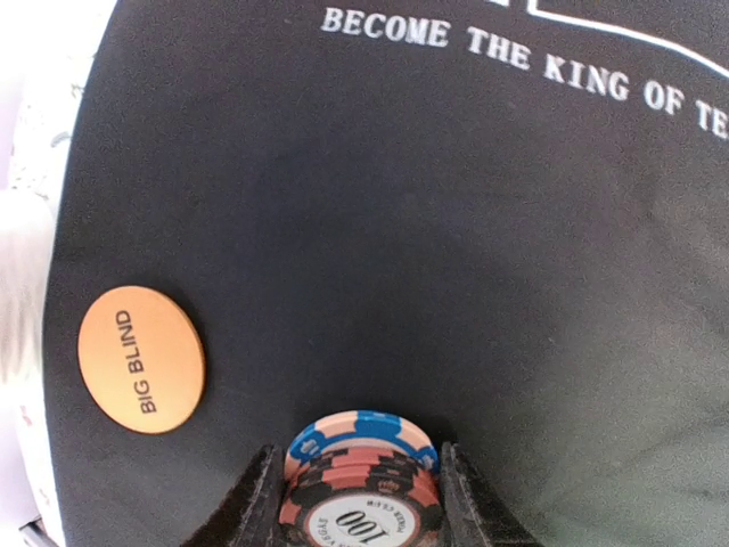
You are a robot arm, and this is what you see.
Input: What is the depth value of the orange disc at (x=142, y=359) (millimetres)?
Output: Approximately 108 millimetres.
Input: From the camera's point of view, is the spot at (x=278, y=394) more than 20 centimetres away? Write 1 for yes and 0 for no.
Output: 0
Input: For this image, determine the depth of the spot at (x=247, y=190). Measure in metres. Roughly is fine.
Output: Approximately 0.10 metres.
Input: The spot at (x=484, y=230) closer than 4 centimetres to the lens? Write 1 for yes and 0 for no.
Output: 0
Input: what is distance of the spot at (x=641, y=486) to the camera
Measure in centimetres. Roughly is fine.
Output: Approximately 8 centimetres.
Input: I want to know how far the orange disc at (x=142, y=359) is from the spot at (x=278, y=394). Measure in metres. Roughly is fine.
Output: Approximately 0.05 metres.
